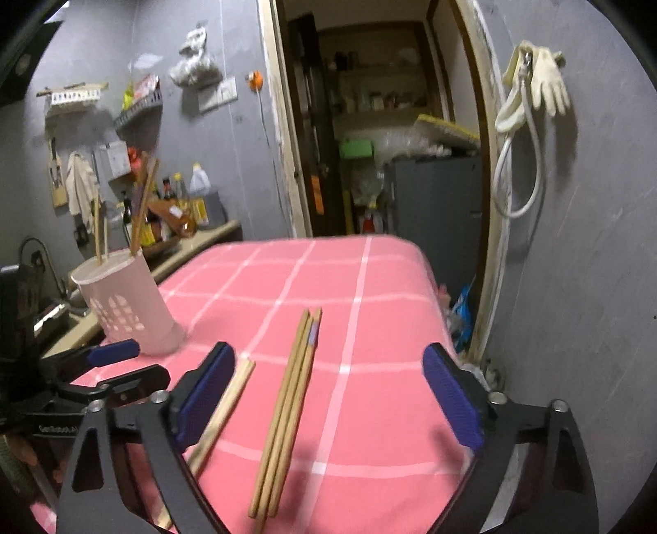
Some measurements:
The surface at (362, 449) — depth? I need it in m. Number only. 0.147
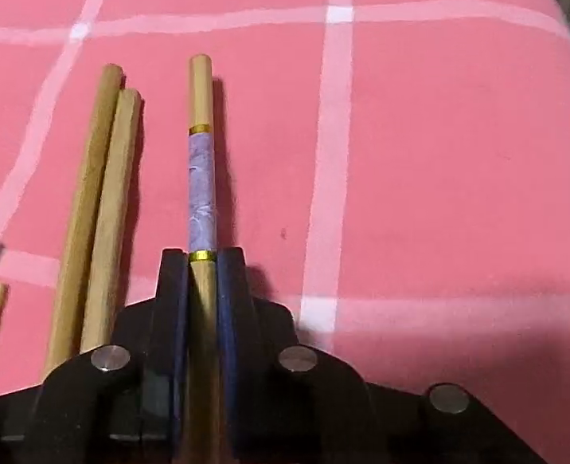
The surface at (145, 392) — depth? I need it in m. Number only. 0.075
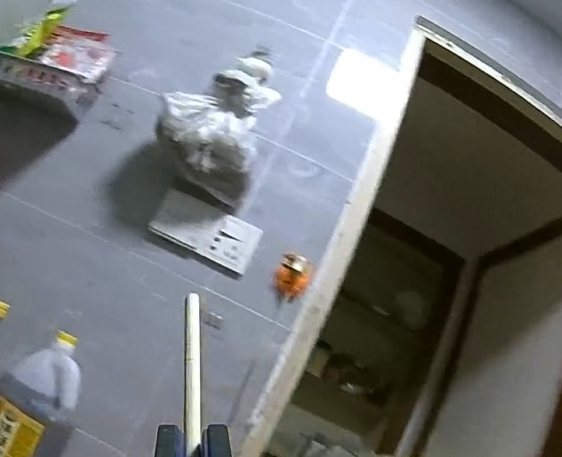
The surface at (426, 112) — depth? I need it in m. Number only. 1.760
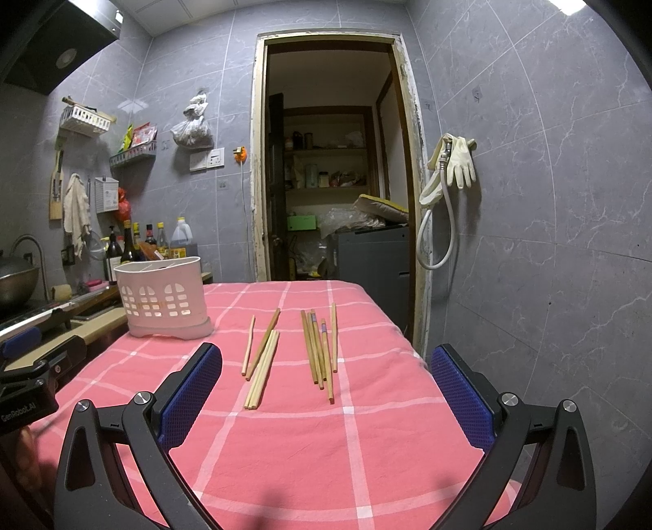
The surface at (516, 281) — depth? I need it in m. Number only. 0.591
